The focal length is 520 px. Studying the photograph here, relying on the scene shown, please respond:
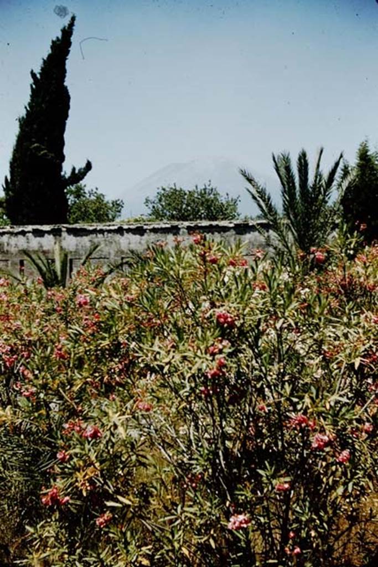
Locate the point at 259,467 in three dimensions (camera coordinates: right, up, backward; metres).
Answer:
(0.44, -1.14, -3.20)

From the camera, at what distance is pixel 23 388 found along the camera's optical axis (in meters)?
3.45

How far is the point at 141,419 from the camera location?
3.50 m

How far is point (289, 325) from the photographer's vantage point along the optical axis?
10.0 ft

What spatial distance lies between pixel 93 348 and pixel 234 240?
398 inches

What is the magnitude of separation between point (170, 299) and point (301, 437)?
3.76 feet

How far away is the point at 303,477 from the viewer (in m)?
3.14

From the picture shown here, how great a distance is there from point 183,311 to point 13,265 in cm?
1145

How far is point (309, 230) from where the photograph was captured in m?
11.9

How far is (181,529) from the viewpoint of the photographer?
3.08 metres

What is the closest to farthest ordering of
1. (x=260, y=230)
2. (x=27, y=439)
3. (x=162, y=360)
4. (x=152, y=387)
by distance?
1. (x=162, y=360)
2. (x=152, y=387)
3. (x=27, y=439)
4. (x=260, y=230)

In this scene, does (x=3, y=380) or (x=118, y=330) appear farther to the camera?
(x=3, y=380)

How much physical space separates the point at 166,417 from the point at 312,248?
1.68 meters

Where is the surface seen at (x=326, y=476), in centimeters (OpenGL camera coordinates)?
(83, -116, -311)

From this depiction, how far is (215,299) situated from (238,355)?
369 mm

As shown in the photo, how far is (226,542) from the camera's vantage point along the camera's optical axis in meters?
3.18

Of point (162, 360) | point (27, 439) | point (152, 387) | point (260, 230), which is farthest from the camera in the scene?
point (260, 230)

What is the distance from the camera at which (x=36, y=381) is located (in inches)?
130

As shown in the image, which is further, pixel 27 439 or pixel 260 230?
pixel 260 230

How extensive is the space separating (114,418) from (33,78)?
2373 centimetres

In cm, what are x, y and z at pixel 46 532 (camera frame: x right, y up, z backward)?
(-94, -163, -338)

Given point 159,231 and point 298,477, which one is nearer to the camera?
point 298,477

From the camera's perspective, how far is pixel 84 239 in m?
13.5
